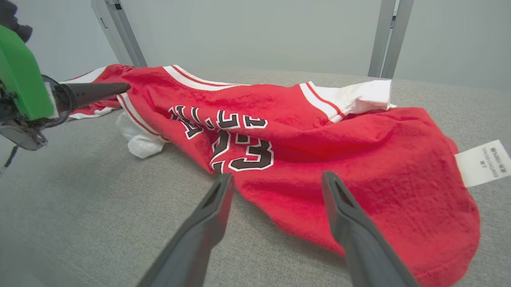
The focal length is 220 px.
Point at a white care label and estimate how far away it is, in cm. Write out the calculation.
Location: (486, 165)
Edges: (480, 146), (491, 180)
Size in pixels = sqrt((491 - 480)^2 + (180 - 146)^2) = 36 px
Real size: about 2.5 cm
Depth = focal length * real size / size in pixels = 220 * 2.5 / 36 = 15.3 cm
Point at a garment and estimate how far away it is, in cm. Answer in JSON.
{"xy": [274, 134], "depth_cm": 20.3}
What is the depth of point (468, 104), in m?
0.317
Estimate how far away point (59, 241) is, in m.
0.239
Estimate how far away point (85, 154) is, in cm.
32.0
